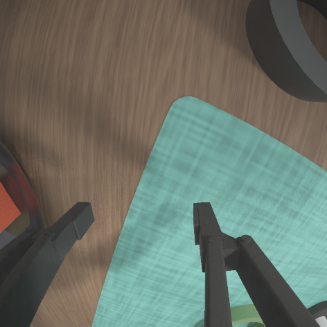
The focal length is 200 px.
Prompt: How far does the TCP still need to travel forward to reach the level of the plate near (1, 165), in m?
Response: 0.032 m

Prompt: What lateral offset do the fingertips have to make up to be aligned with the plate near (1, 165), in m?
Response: left 0.170 m

